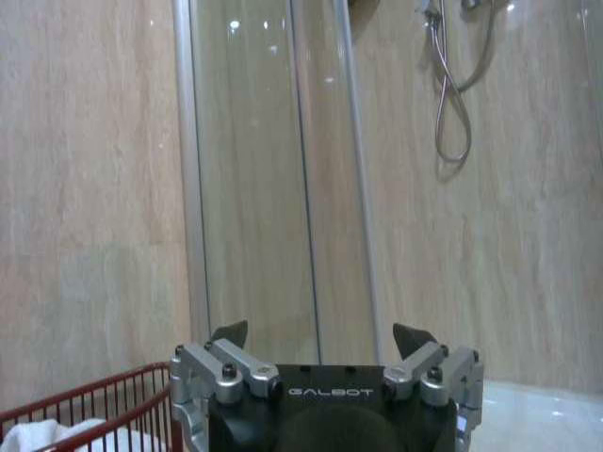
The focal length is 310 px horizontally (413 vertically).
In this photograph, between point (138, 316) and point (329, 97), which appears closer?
point (329, 97)

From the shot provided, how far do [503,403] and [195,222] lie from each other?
1.015 meters

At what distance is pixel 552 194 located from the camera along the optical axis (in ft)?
3.166

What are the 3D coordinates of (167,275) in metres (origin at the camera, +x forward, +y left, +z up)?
(0.721, 0.328, -0.081)

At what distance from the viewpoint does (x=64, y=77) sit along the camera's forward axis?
61.9 cm

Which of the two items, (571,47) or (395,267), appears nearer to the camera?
(571,47)

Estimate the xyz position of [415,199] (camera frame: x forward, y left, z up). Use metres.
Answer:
(1.237, -0.444, 0.093)

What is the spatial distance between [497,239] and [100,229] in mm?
1170

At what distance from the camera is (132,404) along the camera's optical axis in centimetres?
63.1

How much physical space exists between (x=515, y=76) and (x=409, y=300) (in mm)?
706

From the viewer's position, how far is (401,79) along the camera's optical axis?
1286 mm

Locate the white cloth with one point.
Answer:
[39,437]

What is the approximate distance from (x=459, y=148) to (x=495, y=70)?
228mm

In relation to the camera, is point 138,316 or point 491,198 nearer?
point 138,316

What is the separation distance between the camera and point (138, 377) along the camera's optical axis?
64.2cm

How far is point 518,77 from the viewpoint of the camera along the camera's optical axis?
3.409ft

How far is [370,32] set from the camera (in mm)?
1378

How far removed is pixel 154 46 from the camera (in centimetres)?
75.8
